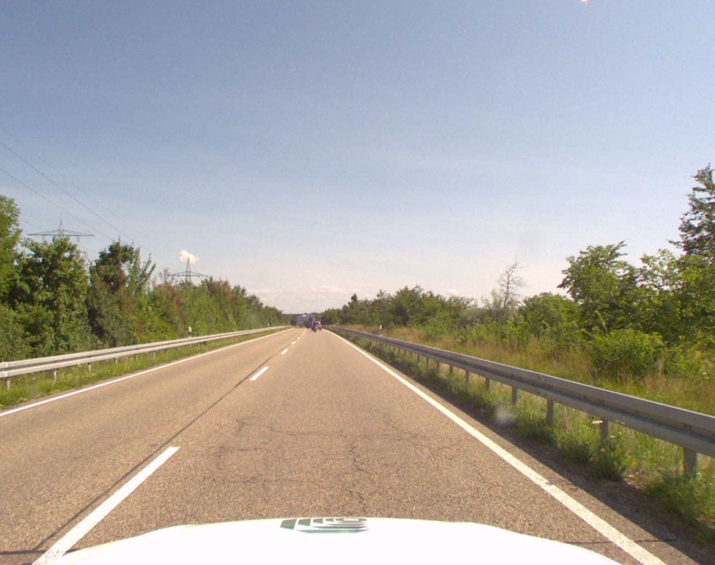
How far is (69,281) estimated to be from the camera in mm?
21067

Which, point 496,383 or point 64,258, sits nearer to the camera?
point 496,383

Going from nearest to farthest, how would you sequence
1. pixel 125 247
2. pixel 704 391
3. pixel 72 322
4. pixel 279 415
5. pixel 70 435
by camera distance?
pixel 70 435 → pixel 279 415 → pixel 704 391 → pixel 72 322 → pixel 125 247

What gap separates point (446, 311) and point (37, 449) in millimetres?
40636

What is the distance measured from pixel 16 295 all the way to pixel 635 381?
21.0m

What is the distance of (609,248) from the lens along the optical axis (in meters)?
24.0

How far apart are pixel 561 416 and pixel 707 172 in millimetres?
17569

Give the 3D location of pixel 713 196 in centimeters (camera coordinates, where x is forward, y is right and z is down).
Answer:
(2049, 1268, -296)

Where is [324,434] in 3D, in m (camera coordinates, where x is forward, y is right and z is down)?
(7.01, -0.48, 2.02)

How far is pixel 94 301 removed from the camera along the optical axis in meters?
22.4

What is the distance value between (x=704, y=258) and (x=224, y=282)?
4924cm

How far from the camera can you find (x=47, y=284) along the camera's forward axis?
20921 mm

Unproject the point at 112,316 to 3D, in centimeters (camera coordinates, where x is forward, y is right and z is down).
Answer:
(2404, -1163, 160)

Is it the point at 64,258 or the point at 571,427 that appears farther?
the point at 64,258

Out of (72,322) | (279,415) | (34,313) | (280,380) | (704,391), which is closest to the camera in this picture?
(279,415)

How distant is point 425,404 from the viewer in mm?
9388

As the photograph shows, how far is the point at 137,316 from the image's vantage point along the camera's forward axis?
2674 centimetres

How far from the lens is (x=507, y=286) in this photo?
41465 mm

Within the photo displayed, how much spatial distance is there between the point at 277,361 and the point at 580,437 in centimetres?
1502

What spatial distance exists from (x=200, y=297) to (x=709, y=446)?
49.2 meters

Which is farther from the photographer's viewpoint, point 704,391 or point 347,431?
point 704,391

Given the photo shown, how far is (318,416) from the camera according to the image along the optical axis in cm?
828

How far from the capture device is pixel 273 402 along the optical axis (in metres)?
9.69
